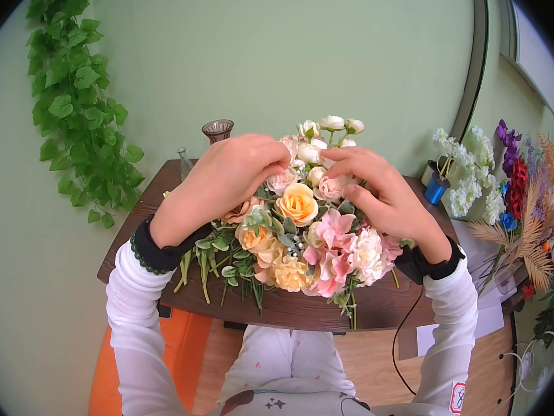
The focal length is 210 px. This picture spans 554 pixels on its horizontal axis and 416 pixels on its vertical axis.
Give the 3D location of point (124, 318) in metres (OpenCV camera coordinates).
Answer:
(-0.200, 0.144, 0.198)

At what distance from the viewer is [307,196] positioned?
232mm

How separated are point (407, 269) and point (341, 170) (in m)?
0.173

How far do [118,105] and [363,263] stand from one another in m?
0.766

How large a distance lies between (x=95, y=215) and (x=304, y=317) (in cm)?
79.1

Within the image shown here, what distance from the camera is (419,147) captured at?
687mm

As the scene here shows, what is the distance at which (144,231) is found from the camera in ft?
0.602

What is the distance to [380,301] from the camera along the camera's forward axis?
0.437 metres

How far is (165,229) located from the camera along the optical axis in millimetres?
182

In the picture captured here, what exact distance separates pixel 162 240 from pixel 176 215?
0.102 feet

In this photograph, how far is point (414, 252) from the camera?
24.8cm

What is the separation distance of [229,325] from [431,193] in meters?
1.187

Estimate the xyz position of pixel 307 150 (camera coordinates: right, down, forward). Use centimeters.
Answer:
(3.8, -7.3, 26.1)

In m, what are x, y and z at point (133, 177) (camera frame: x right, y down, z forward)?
(-0.579, -0.130, 0.716)

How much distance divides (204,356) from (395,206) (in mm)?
1194

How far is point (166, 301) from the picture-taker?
43.9 cm

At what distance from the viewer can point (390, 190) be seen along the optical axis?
191 millimetres

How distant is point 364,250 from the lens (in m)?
0.188
